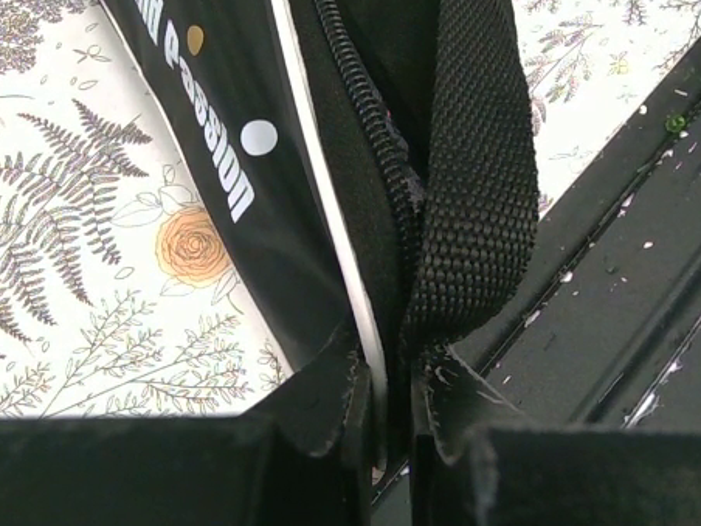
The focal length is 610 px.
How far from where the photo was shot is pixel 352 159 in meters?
0.131

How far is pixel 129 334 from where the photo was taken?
0.928 feet

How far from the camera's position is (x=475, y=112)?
0.420 feet

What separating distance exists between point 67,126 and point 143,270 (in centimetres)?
8.9

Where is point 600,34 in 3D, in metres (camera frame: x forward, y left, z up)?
(0.310, -0.134, 0.123)

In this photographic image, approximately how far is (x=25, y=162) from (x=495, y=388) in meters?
0.293

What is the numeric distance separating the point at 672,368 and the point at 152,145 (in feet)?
0.881

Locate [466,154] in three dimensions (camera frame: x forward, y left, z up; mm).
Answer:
(123, -24, 22)

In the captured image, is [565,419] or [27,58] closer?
[565,419]

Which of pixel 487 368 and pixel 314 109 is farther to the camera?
pixel 487 368

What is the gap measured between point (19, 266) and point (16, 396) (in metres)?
0.060

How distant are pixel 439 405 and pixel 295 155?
0.286ft

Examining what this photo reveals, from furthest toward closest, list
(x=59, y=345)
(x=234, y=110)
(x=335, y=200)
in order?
(x=59, y=345) > (x=234, y=110) > (x=335, y=200)

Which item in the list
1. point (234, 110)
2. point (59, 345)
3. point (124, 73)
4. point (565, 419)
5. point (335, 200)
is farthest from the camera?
point (124, 73)

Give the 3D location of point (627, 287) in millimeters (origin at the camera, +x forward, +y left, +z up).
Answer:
(272, -129, -12)

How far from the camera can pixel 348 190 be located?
0.127 m

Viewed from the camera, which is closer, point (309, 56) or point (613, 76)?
point (309, 56)

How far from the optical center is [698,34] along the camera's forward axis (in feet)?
1.004

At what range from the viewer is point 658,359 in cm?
26.1

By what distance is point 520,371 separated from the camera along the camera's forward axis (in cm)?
26.6

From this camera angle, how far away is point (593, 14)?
31.3cm

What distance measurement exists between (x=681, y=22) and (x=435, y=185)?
27.5 centimetres

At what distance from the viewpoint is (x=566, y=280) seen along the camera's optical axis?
0.275m
